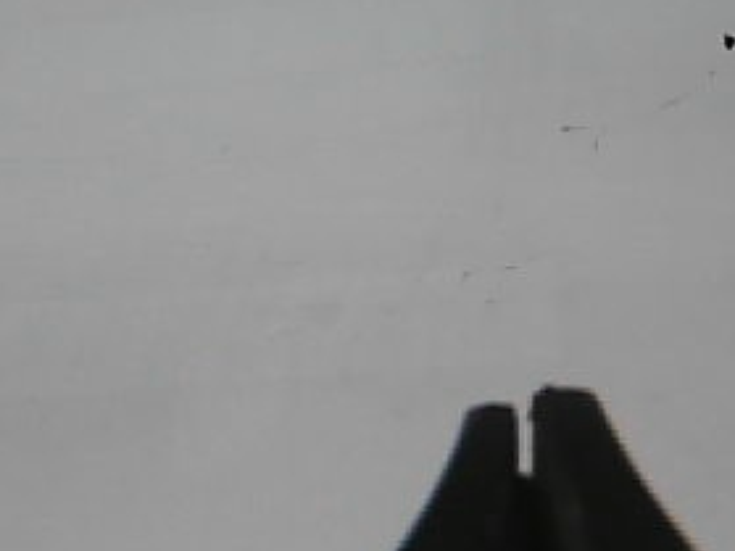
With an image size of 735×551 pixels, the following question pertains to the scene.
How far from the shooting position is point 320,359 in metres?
0.370

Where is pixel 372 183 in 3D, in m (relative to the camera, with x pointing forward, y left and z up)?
(0.392, -0.001, 0.028)

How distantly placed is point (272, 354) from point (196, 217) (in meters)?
0.054

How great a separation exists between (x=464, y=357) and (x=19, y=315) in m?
0.132

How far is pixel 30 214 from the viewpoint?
0.412 metres

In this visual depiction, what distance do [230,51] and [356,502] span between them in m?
0.158

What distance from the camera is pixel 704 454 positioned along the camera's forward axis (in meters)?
0.334

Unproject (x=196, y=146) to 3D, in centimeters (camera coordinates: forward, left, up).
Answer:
(41.1, 5.3, 4.0)

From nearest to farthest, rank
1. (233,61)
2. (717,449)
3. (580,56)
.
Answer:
(717,449) → (580,56) → (233,61)

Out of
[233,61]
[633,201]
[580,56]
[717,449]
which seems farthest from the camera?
[233,61]

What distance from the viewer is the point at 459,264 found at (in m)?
0.374

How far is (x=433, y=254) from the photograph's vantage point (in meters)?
0.377

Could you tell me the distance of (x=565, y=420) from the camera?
109 mm

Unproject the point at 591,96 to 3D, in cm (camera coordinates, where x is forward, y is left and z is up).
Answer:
(39.0, -6.8, 5.5)

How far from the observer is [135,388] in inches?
14.86

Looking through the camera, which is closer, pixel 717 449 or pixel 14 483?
pixel 717 449

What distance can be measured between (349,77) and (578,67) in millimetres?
73

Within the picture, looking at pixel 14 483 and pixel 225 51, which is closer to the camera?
pixel 14 483

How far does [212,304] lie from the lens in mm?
385

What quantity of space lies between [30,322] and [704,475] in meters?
0.197

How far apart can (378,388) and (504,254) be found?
5.2cm

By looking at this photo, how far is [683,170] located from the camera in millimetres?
372
